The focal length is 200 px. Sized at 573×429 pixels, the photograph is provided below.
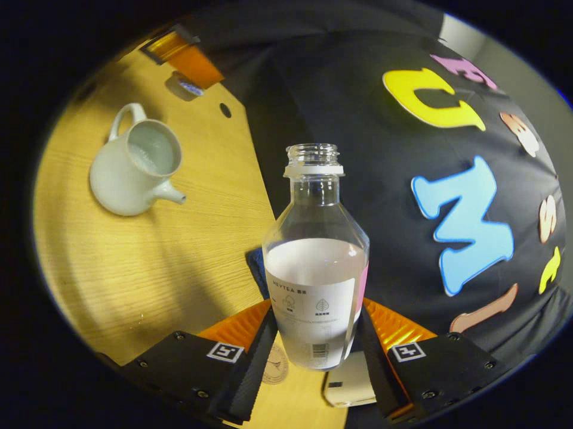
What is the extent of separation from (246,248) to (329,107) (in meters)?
0.47

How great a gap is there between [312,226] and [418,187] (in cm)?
41.4

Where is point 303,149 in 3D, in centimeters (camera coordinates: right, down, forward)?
(0.8, -4.0, 9.6)

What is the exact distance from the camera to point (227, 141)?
433 mm

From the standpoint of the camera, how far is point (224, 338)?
81mm

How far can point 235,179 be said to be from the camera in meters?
0.41

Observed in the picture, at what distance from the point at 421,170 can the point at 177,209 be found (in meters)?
0.51

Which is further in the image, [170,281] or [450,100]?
[450,100]

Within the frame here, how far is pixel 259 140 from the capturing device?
0.52 m

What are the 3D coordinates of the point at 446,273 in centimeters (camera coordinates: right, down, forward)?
(40.5, 17.3, 33.1)

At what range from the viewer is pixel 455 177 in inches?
13.19

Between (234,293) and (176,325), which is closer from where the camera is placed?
(176,325)

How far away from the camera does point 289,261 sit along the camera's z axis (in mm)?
90

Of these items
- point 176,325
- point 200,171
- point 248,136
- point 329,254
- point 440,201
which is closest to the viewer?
point 329,254

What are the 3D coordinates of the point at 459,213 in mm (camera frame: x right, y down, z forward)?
(435, -9, 330)

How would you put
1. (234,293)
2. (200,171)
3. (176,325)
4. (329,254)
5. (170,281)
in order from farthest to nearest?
(200,171), (234,293), (170,281), (176,325), (329,254)

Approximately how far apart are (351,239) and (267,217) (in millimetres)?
394

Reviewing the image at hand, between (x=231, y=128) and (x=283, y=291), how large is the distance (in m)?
0.52

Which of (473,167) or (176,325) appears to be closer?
(176,325)

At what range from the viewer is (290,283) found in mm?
89

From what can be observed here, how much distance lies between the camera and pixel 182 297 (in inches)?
6.71

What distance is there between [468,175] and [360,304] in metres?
0.53

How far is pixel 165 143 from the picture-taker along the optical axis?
0.14 meters
